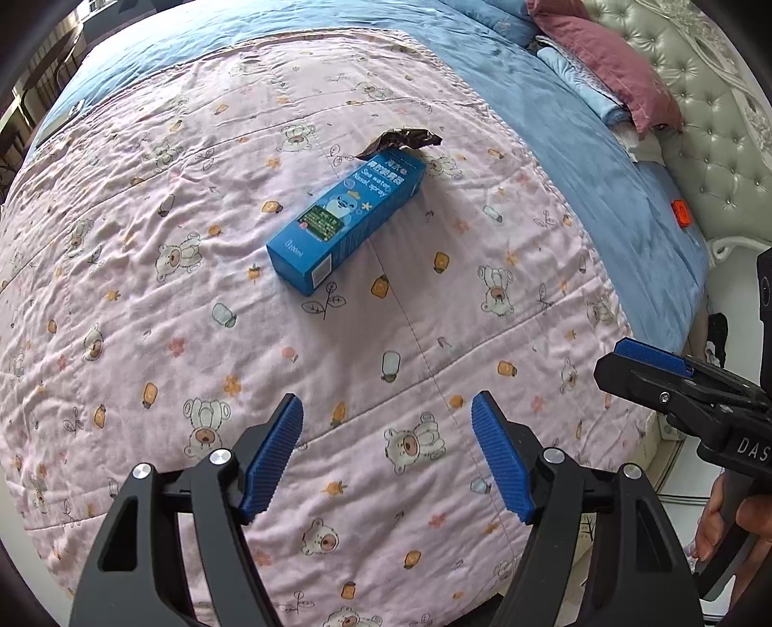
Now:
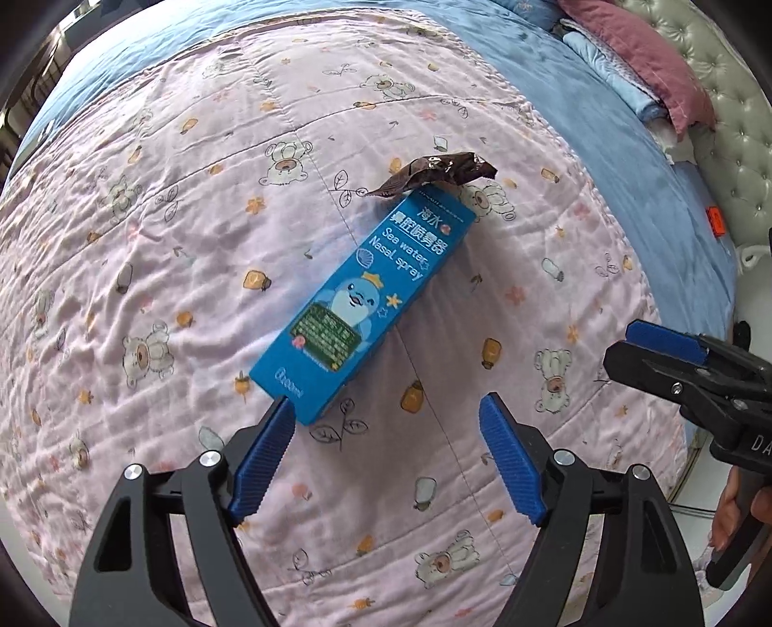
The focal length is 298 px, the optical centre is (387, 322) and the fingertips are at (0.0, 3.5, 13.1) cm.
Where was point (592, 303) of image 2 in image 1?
[530, 242]
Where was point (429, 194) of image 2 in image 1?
[394, 153]
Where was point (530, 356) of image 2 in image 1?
[474, 268]
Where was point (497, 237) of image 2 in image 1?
[447, 189]
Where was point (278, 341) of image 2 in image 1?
[289, 225]
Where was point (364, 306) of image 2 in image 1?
[347, 207]
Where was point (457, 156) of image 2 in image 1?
[414, 130]
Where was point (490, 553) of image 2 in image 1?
[456, 444]
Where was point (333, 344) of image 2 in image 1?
[326, 227]
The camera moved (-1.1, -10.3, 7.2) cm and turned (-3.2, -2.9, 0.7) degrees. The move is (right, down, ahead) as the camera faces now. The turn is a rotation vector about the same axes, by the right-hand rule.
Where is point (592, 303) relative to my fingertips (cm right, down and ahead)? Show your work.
Same point in image 1: (530, 242)
Lens distortion: too large to triangulate
Depth by eye ≈ 24.8 cm
Right of the camera ≈ 20.7 cm
Down from the camera ≈ -2.0 cm
From the fingertips = (right, down, depth) − fingertips = (20.7, -2.0, 24.8) − (0.0, 3.5, 13.1) = (20.7, -5.5, 11.7) cm
Between the fingers? no
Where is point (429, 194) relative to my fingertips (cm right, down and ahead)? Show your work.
Same point in image 1: (394, 153)
Lens distortion: too large to triangulate
Depth by eye ≈ 19.2 cm
Right of the camera ≈ 3.0 cm
Down from the camera ≈ -8.9 cm
From the fingertips = (right, down, depth) − fingertips = (3.0, -8.9, 19.2) − (0.0, 3.5, 13.1) = (3.0, -12.4, 6.1) cm
Between the fingers? no
